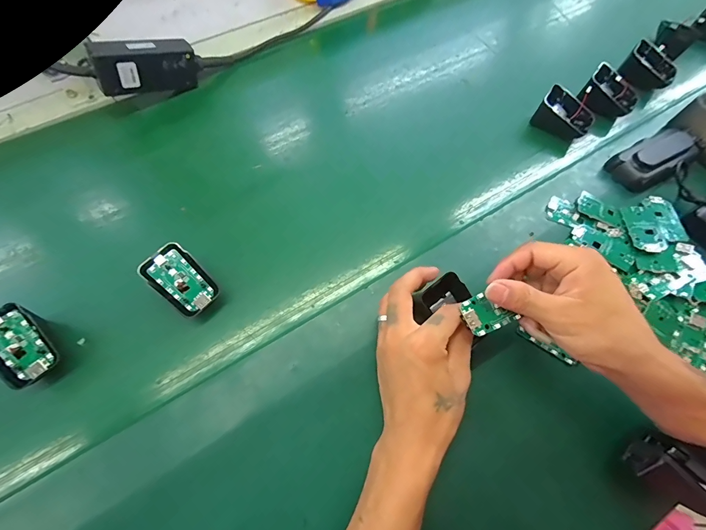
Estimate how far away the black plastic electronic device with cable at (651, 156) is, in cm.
40.3
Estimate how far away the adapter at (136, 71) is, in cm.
42.3
